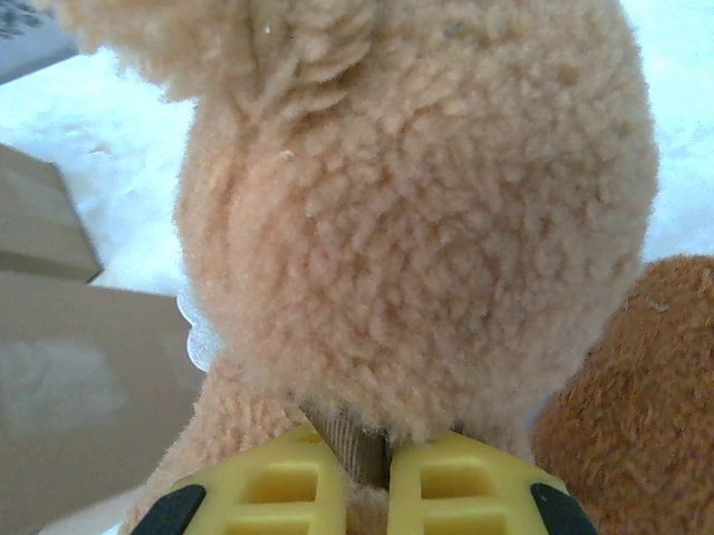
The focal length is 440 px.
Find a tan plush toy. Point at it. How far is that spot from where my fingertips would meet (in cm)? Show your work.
Where the fingertips would meet: pixel (360, 437), depth ~ 9.3 cm
Tan plush toy: pixel (417, 177), depth ~ 5.5 cm
Forward = object depth - fingertip depth = 5.5 - 9.3 = -3.8 cm
Right of the fingertips ~ 0.7 cm
Down from the fingertips ~ -4.7 cm
Total distance = sqrt(forward**2 + right**2 + down**2) = sqrt((-3.8)**2 + 0.7**2 + (-4.7)**2) = 6.1 cm
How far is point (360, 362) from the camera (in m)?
0.064
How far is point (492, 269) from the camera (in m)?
0.062
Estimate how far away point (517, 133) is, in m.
0.056
